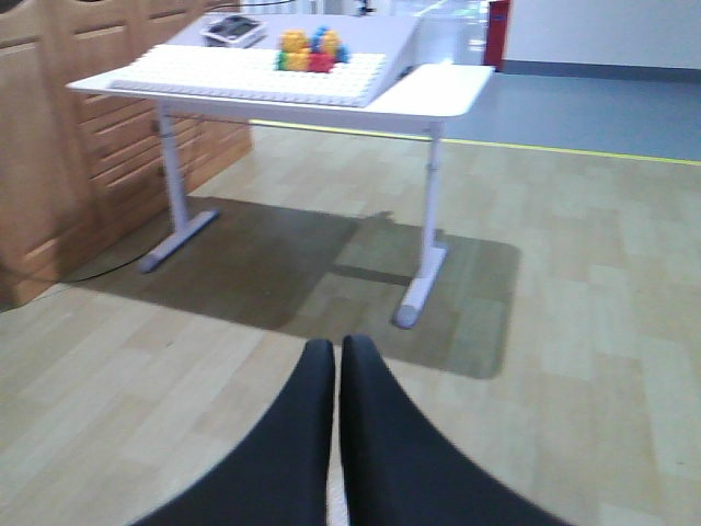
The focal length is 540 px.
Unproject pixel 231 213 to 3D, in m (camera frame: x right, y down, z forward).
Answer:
(-0.454, -0.116, 2.288)

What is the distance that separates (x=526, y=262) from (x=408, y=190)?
0.741 meters

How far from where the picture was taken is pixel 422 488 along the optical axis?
65 mm

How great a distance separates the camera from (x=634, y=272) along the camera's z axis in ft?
6.040

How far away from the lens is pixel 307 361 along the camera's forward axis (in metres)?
0.103

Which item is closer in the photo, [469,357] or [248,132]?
[469,357]

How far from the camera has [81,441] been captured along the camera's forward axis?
1.269 meters

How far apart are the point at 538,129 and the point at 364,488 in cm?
346.7

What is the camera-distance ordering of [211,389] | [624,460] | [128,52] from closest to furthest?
[624,460] < [211,389] < [128,52]

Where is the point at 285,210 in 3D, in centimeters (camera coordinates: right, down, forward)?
(-22.9, -12.6, 230.3)

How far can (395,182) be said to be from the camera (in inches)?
100.92

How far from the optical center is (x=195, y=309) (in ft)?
5.571

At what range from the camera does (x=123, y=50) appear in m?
1.986

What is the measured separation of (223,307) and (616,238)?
1461 millimetres

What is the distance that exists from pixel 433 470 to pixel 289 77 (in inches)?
56.49

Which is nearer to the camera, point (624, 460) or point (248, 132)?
point (624, 460)

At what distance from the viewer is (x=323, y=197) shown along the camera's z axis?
2.418m

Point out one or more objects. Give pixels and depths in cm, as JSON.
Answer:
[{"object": "pale studded board", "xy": [253, 75], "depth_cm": 144.9}]
